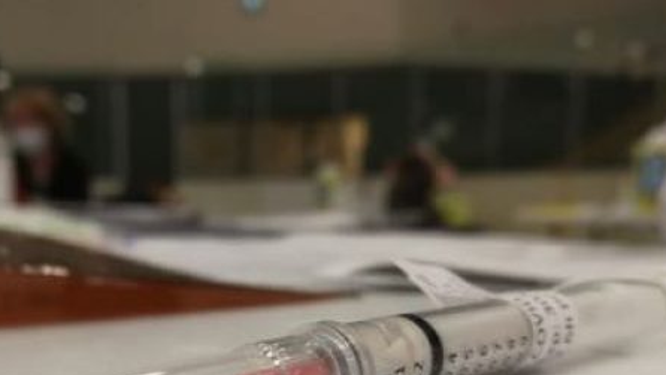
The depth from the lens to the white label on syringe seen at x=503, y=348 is 198 mm.
